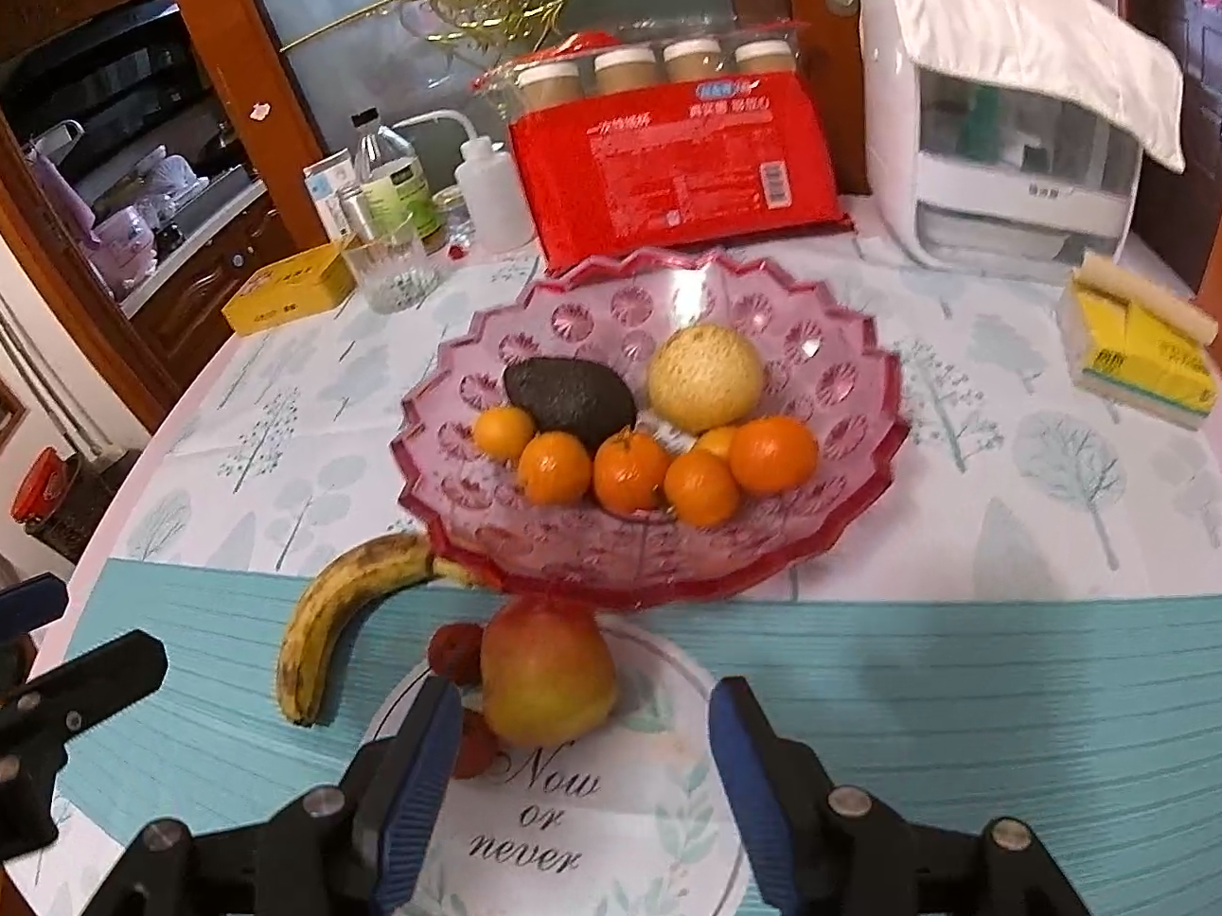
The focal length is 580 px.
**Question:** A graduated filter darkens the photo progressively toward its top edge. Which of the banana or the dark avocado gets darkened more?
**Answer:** the dark avocado

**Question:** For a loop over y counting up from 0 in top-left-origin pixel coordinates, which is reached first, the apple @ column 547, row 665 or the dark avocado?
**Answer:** the dark avocado

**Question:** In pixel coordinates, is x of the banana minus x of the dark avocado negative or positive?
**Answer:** negative

